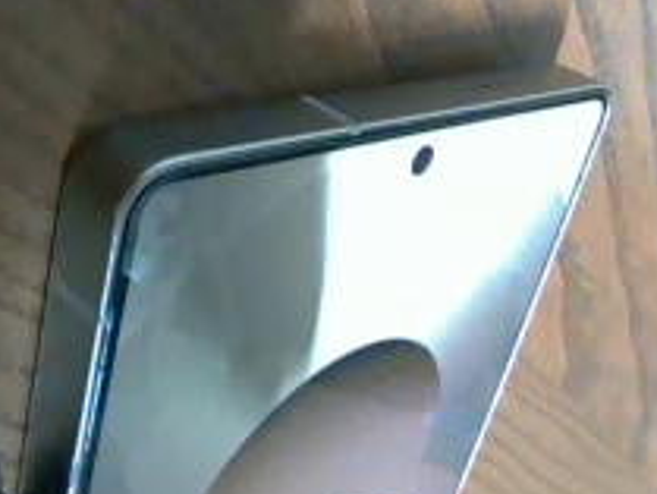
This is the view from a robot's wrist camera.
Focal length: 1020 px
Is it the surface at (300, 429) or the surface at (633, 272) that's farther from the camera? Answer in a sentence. The surface at (633, 272) is further.
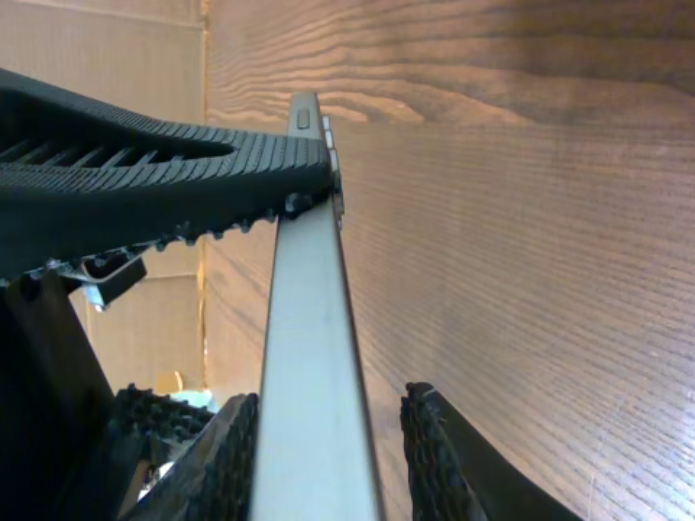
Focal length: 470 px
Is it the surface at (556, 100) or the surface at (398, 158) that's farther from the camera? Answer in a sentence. The surface at (398, 158) is further.
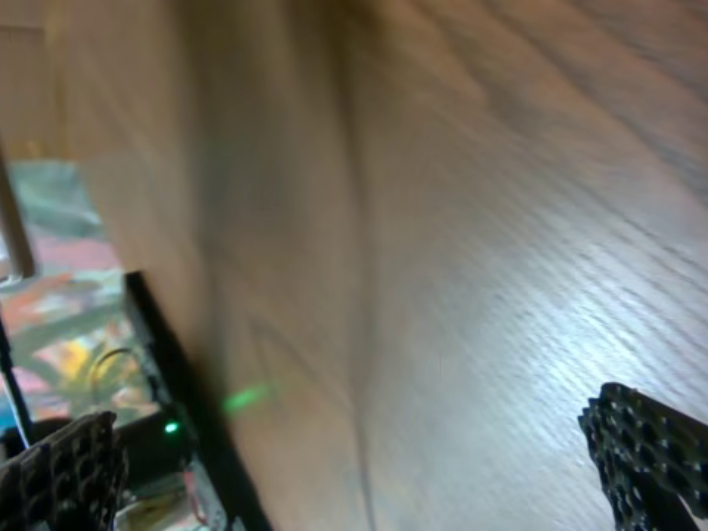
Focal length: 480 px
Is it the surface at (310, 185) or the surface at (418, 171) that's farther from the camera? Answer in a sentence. The surface at (310, 185) is further.
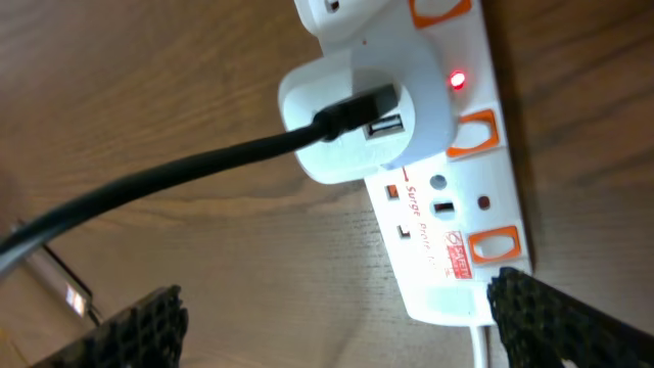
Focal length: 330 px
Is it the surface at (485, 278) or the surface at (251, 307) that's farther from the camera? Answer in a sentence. The surface at (251, 307) is further.
